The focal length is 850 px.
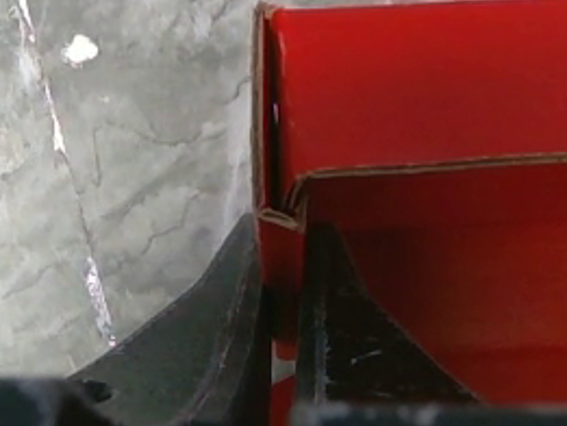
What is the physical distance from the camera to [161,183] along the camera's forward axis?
17.8 cm

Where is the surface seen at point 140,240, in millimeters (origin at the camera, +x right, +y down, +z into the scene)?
(-29, 5, 177)

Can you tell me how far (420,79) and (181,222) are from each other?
0.098 meters

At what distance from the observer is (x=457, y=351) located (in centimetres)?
15.7

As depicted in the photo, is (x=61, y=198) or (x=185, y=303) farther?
(x=61, y=198)

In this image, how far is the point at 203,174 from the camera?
180 millimetres

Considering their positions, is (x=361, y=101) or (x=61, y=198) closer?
(x=361, y=101)

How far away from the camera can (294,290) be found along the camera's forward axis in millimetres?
112

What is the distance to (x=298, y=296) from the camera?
0.110 meters

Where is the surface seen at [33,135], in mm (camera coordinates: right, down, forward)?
(-50, -16, 173)

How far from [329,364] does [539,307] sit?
82mm

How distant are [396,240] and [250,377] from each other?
0.251ft

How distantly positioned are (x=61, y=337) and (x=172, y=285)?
24mm

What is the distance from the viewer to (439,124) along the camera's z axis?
0.087m

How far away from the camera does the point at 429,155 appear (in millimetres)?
87

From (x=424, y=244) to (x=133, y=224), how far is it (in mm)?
60

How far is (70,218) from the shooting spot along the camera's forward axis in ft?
0.572

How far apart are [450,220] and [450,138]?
0.221ft

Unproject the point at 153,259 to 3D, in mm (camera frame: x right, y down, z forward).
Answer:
(-26, 9, 178)

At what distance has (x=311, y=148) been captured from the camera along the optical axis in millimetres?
87

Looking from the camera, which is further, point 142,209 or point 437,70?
point 142,209
